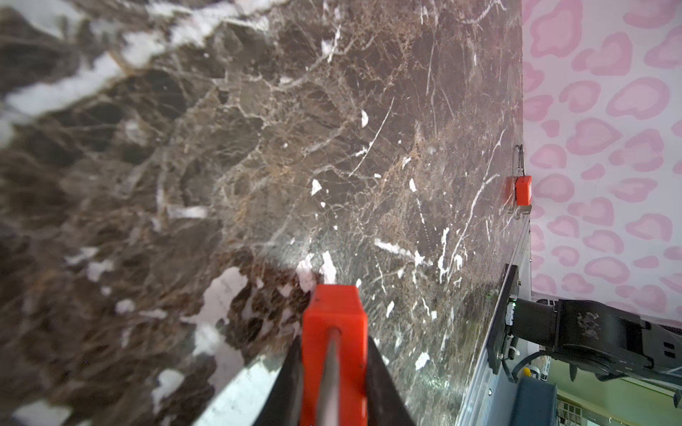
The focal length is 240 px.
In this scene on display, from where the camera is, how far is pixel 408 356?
0.192 m

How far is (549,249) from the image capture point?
0.636 metres

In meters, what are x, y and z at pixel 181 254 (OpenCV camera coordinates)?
(-0.049, 0.013, 0.078)

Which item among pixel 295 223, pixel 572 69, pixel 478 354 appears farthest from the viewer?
pixel 572 69

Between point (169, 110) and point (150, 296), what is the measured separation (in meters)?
0.054

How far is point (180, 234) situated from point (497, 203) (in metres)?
0.429

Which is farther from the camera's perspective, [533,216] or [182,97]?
[533,216]

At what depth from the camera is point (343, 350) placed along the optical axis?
78 mm

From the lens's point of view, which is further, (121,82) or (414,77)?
(414,77)

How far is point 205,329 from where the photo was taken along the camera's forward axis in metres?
0.084

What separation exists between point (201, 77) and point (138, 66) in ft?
0.054

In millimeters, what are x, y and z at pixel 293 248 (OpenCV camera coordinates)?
(-17, 15, 108)

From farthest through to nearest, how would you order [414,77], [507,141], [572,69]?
[572,69] > [507,141] > [414,77]

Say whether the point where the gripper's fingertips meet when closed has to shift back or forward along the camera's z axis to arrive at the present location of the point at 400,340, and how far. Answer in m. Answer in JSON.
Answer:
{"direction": "forward", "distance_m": 0.088}

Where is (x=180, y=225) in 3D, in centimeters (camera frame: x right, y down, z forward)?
(-4.9, 0.4, 7.7)

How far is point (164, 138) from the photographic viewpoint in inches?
2.89

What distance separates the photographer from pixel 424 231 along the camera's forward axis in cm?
20.0

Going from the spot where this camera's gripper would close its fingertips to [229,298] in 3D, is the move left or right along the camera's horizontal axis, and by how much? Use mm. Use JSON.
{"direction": "left", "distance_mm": 37}

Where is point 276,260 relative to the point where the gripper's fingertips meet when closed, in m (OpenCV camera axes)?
(-0.023, -0.032, 0.008)

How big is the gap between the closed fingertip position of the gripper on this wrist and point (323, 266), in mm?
38

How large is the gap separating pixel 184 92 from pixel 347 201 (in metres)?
0.084

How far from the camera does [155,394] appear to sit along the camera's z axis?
0.075m

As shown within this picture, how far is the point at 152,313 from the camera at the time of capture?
0.241ft

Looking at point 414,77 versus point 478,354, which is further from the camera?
point 478,354

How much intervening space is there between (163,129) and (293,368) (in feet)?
0.262

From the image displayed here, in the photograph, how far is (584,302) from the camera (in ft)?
1.185
